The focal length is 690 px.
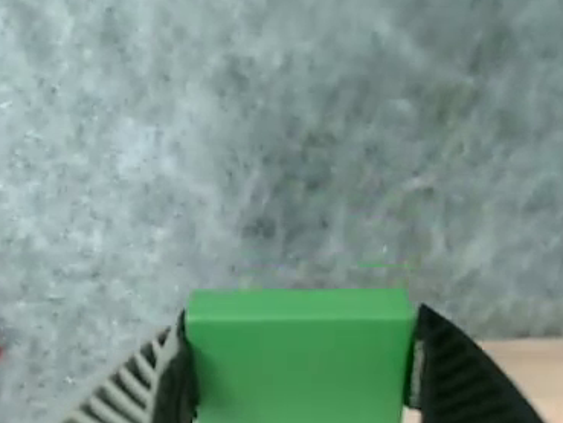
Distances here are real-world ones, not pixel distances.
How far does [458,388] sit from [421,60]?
6.8 cm

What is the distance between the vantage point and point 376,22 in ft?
0.445

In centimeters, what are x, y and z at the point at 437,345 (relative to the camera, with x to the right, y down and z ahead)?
(2.5, 2.2, 11.0)

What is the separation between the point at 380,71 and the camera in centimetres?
13.9

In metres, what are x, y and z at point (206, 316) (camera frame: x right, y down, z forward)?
(-0.012, 0.017, 0.112)

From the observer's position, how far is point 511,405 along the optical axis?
0.315 ft

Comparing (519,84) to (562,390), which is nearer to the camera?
(519,84)

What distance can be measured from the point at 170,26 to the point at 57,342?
75mm

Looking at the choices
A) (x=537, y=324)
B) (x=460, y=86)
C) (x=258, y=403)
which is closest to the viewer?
(x=258, y=403)

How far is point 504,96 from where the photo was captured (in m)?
0.142

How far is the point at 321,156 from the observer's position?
0.474ft

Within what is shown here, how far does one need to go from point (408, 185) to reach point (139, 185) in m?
0.057

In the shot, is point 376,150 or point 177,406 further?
point 376,150

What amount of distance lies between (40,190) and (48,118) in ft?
0.050

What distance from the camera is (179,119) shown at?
0.460 ft

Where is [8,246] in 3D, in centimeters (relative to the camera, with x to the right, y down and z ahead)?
(-5.8, 0.8, 14.8)

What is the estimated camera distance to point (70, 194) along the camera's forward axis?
14.5 cm

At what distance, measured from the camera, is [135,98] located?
0.138 m

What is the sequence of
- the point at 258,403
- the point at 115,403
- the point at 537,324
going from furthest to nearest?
the point at 537,324 > the point at 258,403 > the point at 115,403

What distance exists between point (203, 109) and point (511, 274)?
3.10 inches

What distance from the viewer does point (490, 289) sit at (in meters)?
0.158

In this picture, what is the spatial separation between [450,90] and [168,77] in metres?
0.057

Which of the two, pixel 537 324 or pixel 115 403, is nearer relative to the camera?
pixel 115 403
